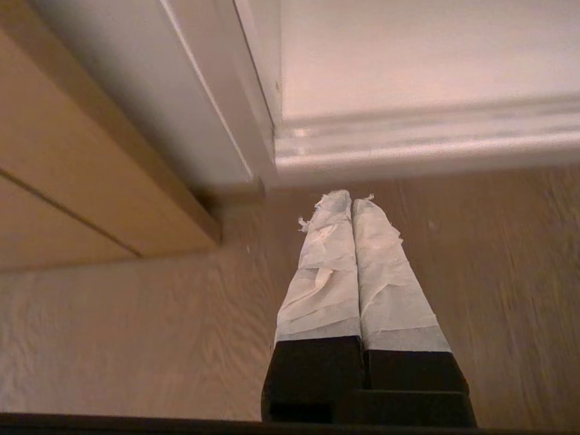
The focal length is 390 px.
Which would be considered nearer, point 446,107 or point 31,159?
point 31,159

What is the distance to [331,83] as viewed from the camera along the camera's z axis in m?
0.769

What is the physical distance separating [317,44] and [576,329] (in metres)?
0.706

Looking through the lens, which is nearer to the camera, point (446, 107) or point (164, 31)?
point (164, 31)

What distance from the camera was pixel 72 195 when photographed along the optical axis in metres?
0.518

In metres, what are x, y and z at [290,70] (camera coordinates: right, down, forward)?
(0.001, -0.296, 0.795)

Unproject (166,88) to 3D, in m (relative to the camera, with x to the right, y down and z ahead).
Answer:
(-0.156, -0.164, 0.506)

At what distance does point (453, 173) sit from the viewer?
0.745 metres

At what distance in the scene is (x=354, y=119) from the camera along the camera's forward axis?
739mm

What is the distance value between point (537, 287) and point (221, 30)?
627mm

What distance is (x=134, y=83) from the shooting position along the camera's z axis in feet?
1.622

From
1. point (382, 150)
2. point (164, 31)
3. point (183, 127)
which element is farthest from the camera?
point (382, 150)

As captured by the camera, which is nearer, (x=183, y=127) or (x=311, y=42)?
(x=183, y=127)

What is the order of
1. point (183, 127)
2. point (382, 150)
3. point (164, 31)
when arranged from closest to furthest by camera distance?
point (164, 31) → point (183, 127) → point (382, 150)

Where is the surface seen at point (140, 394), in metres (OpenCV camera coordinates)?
(-0.254, 0.299, 0.673)

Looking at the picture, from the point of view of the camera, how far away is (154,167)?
0.505 metres

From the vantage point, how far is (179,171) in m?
0.683

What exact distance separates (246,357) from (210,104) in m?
0.411

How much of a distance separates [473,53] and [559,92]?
0.567 ft

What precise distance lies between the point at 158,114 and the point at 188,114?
0.040 metres

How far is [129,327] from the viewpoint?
71.9 cm

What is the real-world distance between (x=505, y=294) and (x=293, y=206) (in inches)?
16.12

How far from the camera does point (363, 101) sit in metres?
0.744
